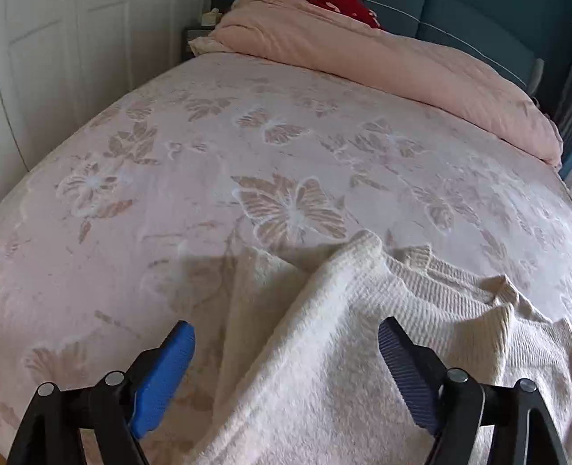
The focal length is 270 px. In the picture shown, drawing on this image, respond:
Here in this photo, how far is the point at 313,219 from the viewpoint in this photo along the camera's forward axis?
0.309 meters

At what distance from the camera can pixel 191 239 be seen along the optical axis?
0.258m

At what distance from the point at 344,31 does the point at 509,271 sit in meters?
0.814

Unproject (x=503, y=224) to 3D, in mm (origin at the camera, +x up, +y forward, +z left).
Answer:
(23, 407, -422)

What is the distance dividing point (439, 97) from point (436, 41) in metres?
0.911

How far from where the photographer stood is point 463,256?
32.1 cm

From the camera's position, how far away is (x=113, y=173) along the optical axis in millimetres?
298

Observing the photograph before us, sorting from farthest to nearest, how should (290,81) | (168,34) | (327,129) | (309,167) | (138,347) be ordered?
(168,34)
(290,81)
(327,129)
(309,167)
(138,347)

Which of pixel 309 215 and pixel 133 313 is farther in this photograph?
pixel 309 215

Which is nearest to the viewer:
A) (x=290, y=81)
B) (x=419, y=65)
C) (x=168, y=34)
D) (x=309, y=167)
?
(x=309, y=167)

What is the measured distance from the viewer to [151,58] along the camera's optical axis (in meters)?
1.145

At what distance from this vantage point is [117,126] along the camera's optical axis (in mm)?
368

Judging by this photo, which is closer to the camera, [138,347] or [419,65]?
[138,347]

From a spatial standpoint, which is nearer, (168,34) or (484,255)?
(484,255)

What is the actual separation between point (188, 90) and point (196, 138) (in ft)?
0.682

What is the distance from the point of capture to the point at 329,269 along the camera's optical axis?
21.3cm

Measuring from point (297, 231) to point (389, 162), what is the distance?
245 millimetres

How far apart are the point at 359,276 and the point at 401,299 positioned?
4.6 cm

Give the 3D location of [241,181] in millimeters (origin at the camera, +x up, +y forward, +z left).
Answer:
(62, 328, 54)

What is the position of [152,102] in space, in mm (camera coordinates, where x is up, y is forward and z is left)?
(251, 437, 253)

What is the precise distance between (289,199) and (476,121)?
0.956 m

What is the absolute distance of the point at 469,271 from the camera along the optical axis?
0.303 m

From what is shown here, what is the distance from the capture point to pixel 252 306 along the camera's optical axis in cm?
20.6
